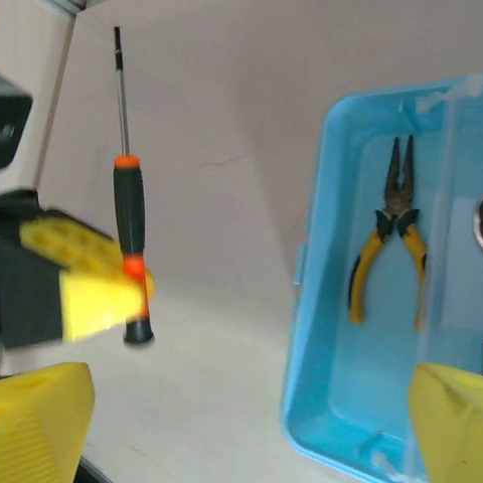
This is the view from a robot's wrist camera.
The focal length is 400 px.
Question: how far in front of the tool tip is the blue case near 313,253, along the approach
(Unit: centimeters) Round it. Format: JSON
Answer: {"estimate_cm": 20}

Question: How far left or right of the fingertips is the blue case near 313,253 (centimeters)? Round it. Format: JSON Use signs: + is left.
Answer: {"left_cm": -5}

